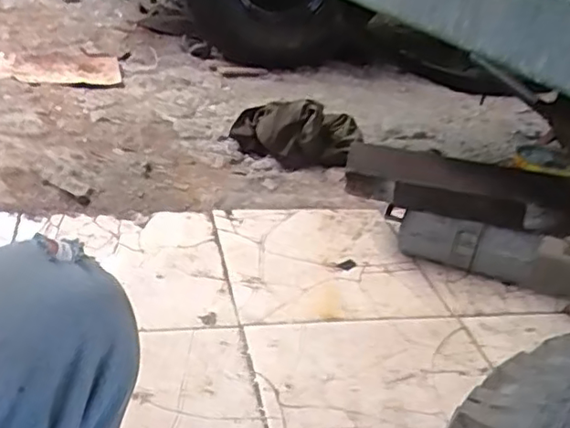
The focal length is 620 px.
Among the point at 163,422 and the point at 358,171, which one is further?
the point at 358,171

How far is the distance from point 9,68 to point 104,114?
1.700 feet

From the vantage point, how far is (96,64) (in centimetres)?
215.0

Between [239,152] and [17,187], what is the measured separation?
1.908 feet

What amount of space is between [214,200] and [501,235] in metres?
0.61

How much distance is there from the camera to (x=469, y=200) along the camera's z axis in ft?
4.00

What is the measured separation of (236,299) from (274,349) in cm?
15.2

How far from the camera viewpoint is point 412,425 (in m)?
0.90

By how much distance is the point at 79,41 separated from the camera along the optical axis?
2.48 meters

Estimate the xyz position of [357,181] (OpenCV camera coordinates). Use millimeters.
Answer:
(145, -65, 1245)

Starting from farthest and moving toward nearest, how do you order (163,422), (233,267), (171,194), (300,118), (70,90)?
(70,90) → (300,118) → (171,194) → (233,267) → (163,422)

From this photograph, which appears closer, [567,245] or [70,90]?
[567,245]

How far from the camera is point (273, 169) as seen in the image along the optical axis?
5.271 ft

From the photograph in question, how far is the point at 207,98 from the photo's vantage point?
6.620ft

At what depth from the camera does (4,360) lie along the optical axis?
0.30m

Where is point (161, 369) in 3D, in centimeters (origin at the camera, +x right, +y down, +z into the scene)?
(-18.6, 23.3, 92.2)

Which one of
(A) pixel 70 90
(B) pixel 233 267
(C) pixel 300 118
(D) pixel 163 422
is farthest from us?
(A) pixel 70 90

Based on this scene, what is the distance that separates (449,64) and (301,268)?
2.174 feet

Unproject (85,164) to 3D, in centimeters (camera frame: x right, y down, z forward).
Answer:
(-47.5, -11.8, 145.1)

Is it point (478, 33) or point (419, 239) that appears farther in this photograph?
point (419, 239)

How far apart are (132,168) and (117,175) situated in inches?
2.10

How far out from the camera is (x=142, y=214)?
1.32 meters

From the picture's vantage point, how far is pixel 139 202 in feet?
4.46
